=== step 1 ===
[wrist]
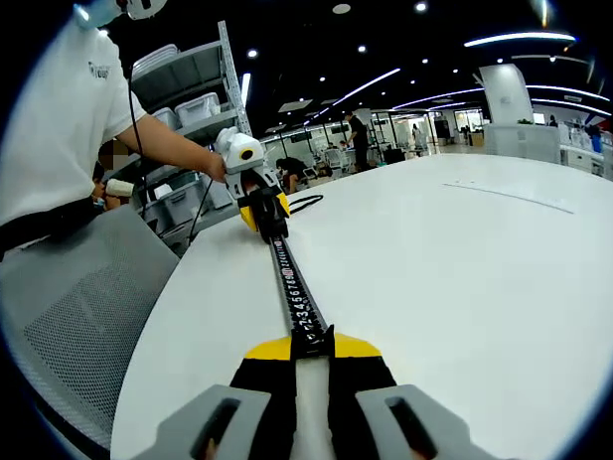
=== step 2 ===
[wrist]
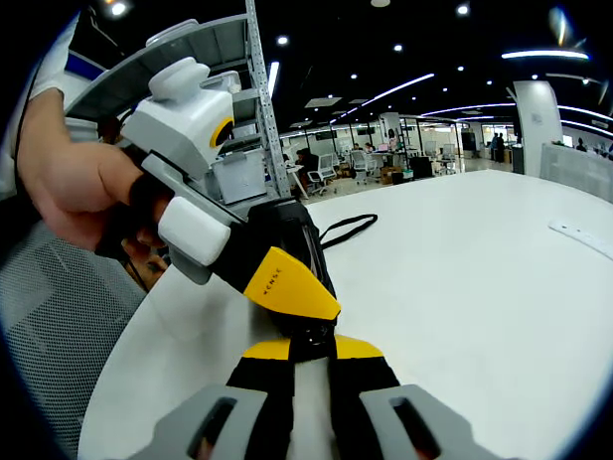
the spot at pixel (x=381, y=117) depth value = 506 centimeters
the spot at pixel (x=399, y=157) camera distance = 434 centimeters
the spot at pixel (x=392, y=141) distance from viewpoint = 459 centimeters
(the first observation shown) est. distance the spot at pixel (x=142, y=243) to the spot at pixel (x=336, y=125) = 616 centimeters
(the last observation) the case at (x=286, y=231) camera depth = 12 centimeters
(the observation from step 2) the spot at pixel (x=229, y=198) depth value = 110 centimeters
